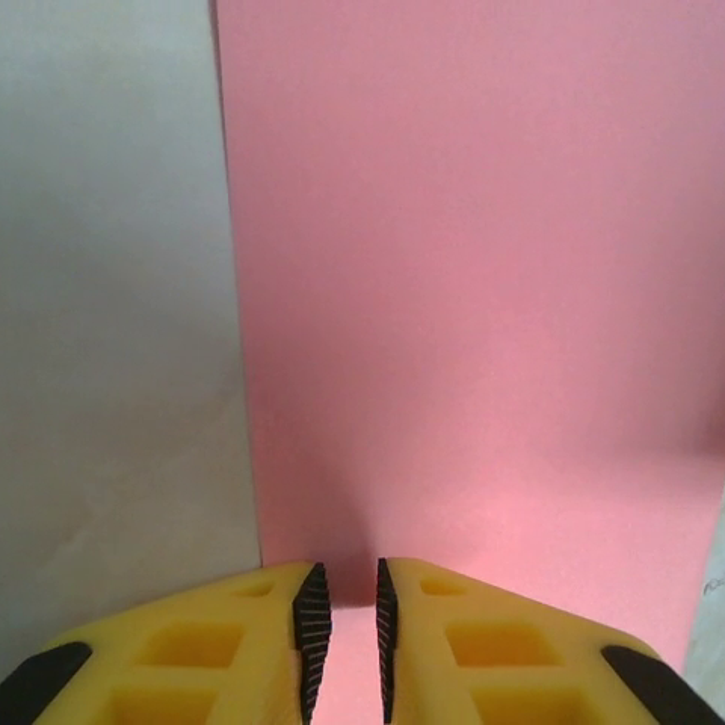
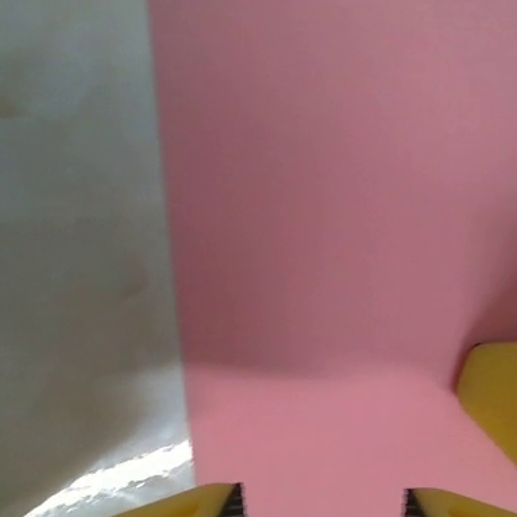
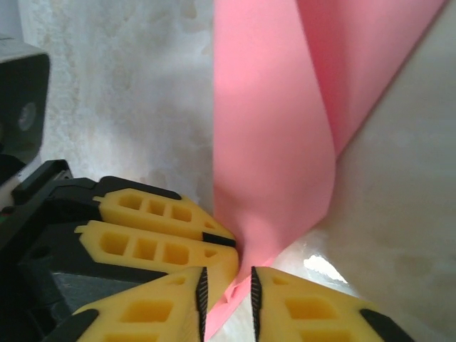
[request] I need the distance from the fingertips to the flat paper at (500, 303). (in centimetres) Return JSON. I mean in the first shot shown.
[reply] {"estimate_cm": 5.1}
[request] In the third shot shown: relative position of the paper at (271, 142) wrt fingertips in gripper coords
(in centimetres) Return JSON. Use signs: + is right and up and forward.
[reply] {"right_cm": 1.6, "up_cm": 3.7, "forward_cm": 3.3}
